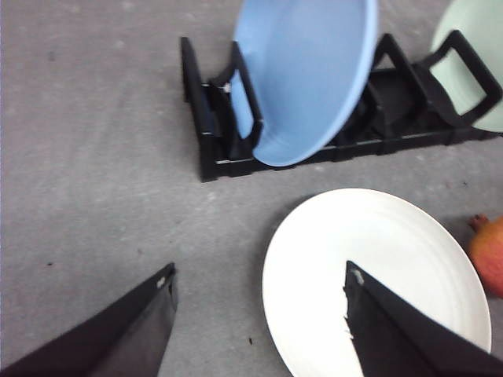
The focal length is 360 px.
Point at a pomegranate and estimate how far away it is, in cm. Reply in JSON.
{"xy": [489, 252], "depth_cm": 32.8}
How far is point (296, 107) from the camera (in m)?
0.35
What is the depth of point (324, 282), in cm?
33.2
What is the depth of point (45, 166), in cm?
35.1
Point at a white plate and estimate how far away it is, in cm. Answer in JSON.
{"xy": [376, 267], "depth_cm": 34.9}
